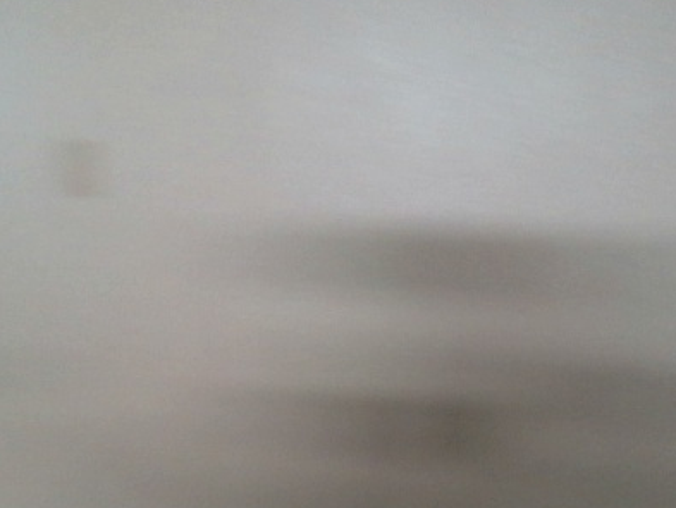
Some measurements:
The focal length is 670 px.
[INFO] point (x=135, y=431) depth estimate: 37.7 centimeters
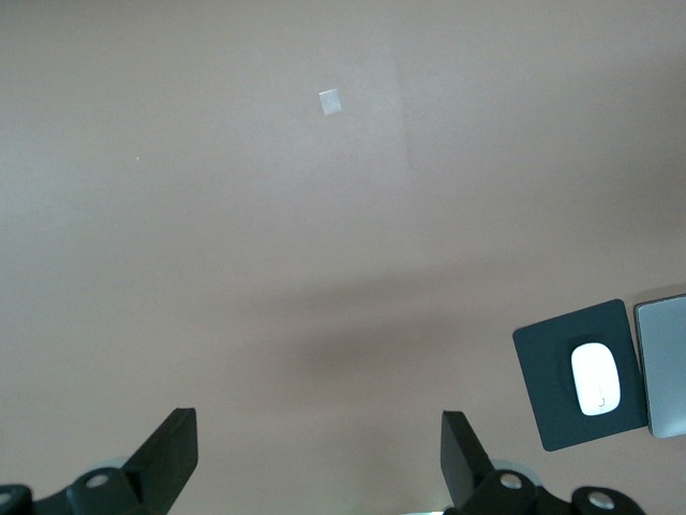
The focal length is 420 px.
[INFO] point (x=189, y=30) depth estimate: 54.1 centimeters
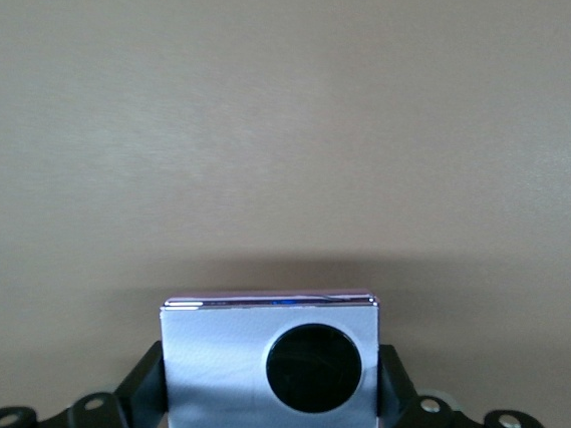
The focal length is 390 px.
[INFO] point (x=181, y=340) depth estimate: 13.6 centimeters
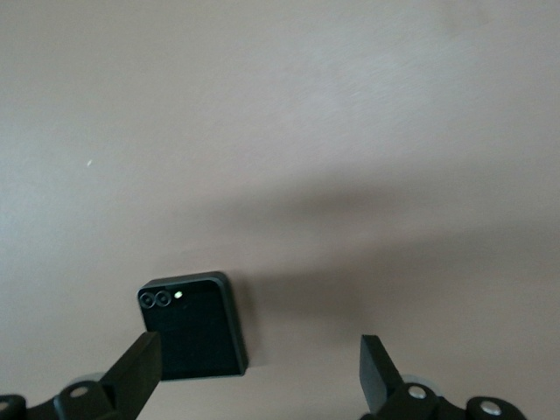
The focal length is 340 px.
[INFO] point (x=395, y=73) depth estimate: 21.4 centimeters
